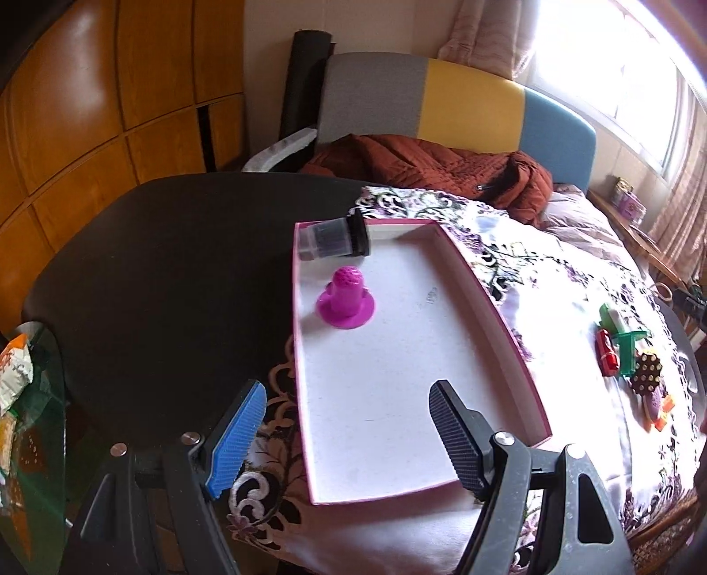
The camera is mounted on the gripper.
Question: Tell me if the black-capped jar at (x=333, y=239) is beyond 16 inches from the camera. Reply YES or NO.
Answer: NO

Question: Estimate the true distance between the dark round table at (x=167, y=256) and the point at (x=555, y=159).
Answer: 48.2 inches

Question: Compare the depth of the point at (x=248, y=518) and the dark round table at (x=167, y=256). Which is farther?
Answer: the dark round table at (x=167, y=256)

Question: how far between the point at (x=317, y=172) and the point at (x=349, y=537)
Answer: 32.8 inches

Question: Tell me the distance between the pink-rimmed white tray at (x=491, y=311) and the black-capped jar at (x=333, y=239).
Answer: 7.2 inches

